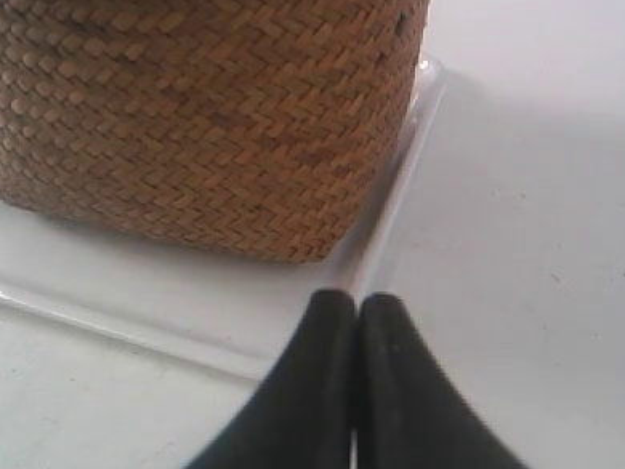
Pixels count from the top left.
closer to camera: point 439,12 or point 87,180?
point 87,180

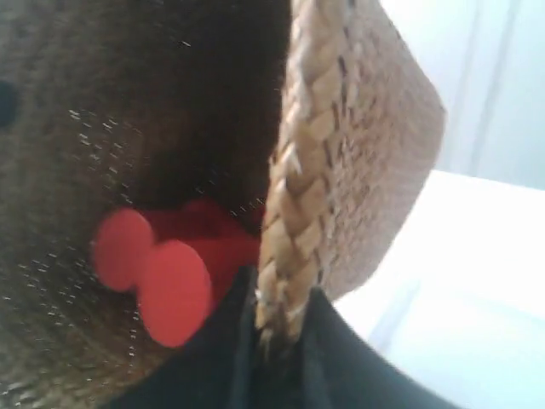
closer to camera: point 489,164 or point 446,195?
point 446,195

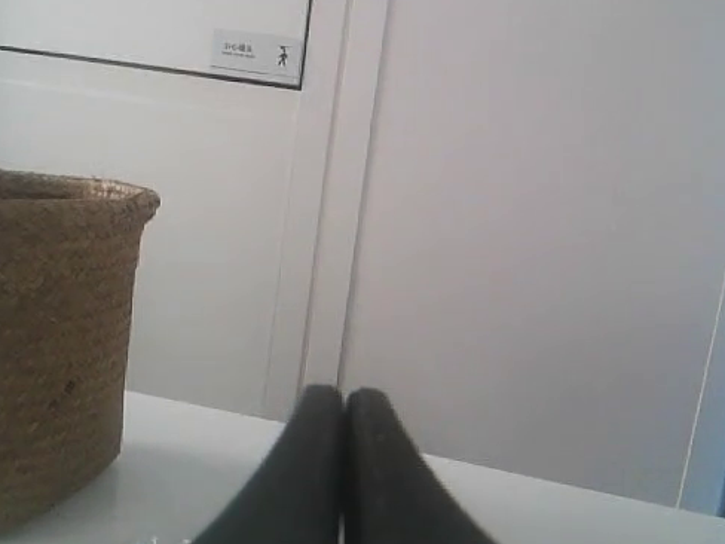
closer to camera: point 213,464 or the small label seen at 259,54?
point 213,464

